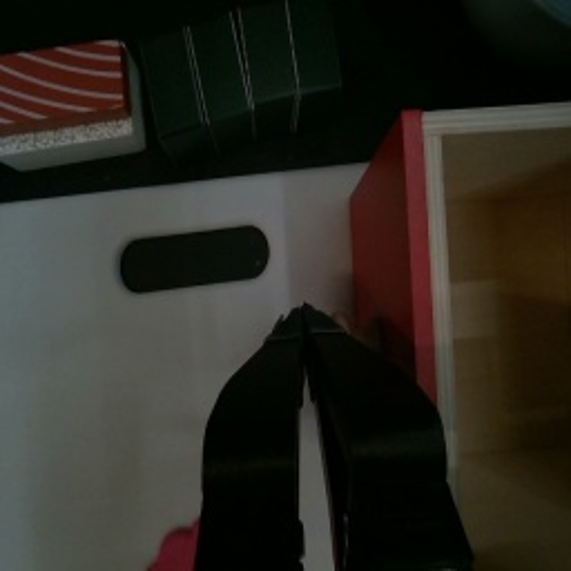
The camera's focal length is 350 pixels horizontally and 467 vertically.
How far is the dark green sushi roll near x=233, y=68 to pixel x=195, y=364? approximately 12.4 cm
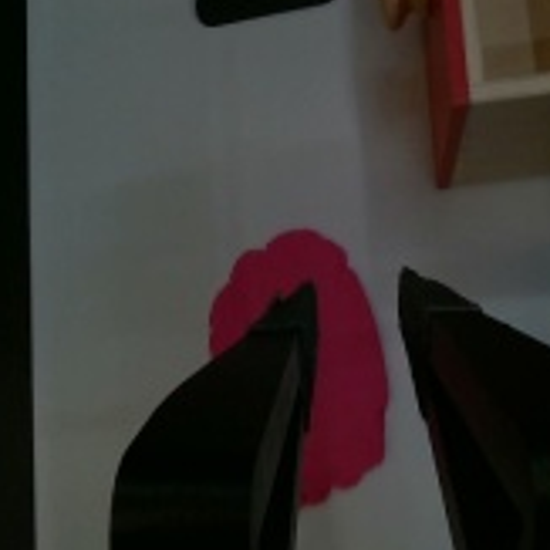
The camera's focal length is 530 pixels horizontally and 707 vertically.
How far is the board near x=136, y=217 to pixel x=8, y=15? approximately 13.5 cm
